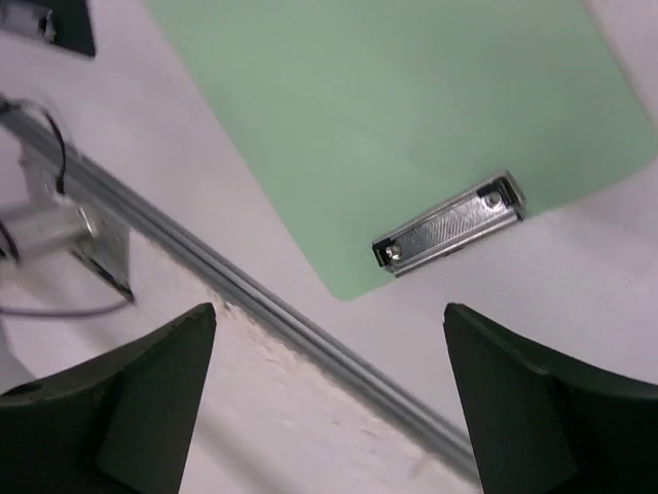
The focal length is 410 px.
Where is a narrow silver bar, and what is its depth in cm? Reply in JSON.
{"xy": [489, 206], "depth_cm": 22.7}
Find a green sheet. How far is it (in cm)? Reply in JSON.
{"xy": [364, 110], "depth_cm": 24.7}
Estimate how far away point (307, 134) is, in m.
0.27
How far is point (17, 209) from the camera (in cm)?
42.2
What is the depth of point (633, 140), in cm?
18.5
